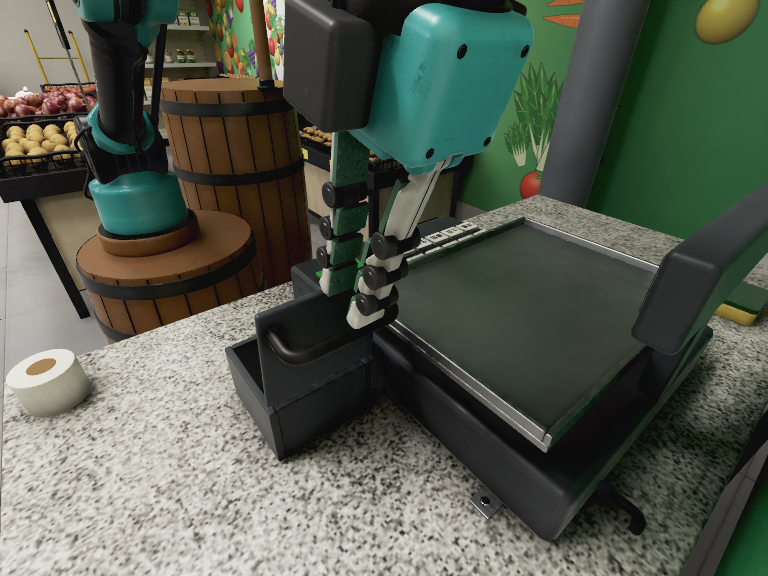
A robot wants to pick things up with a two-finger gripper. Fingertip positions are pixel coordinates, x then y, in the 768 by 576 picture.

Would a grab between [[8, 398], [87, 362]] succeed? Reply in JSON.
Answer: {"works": true}

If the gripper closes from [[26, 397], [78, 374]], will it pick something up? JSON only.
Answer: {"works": false, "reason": "too_narrow"}

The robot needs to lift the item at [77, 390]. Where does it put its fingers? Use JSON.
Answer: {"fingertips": [[8, 408], [94, 366]]}

